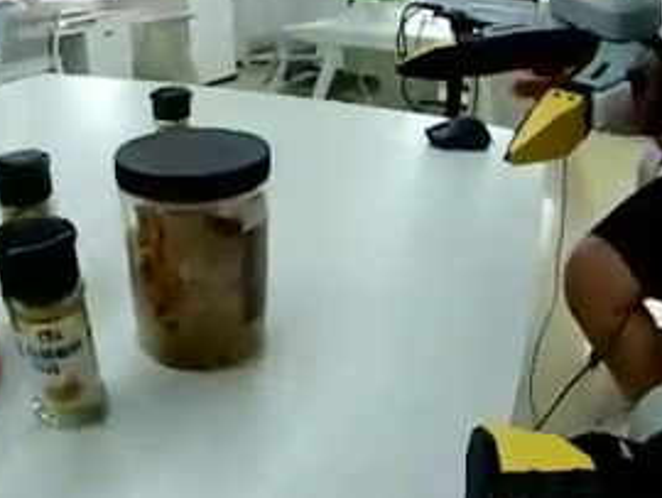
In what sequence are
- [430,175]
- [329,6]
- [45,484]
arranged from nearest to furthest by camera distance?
[45,484]
[430,175]
[329,6]

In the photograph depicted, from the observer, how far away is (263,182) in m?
0.267

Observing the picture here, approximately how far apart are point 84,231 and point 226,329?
222 mm

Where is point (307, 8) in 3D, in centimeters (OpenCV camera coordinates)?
(-13.5, -234.1, 474.2)

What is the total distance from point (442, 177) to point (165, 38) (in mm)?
3650

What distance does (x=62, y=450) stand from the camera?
224 millimetres

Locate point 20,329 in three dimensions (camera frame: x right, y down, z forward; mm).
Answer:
(-139, 41, 206)

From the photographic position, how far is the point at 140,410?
258 millimetres

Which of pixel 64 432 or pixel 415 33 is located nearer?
pixel 64 432

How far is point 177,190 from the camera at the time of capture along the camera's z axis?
23.7cm

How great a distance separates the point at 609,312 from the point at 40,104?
1.192 m

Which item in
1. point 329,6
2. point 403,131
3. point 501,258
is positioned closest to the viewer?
point 501,258

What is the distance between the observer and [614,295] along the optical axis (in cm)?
90.8

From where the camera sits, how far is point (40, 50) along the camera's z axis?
2377 mm

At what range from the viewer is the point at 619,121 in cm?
25.9

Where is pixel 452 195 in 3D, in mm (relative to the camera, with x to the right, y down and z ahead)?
(133, -54, 549)

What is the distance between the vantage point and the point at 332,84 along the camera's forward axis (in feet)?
8.025

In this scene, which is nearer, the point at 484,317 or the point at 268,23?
the point at 484,317

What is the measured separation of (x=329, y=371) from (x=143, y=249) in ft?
0.427

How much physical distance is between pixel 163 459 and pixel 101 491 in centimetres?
3.5

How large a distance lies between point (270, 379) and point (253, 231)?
0.088 m

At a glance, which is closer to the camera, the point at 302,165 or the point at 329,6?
the point at 302,165

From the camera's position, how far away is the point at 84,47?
263.8 cm
